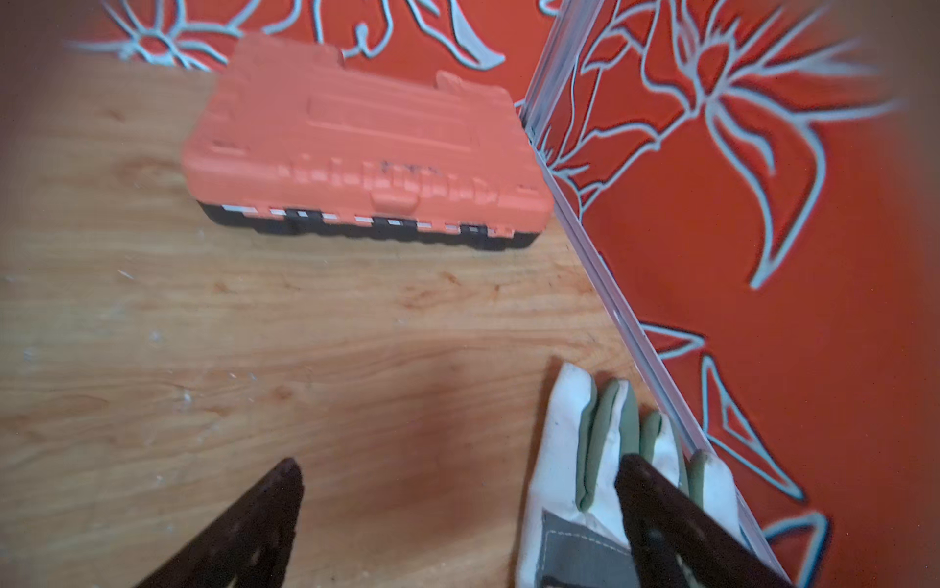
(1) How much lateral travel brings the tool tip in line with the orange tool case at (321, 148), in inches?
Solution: 4.1 inches to the left
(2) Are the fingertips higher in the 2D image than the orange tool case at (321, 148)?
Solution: no
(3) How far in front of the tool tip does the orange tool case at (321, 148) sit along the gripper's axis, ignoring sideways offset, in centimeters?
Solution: 19.2 centimeters
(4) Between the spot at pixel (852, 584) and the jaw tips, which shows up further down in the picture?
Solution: the spot at pixel (852, 584)
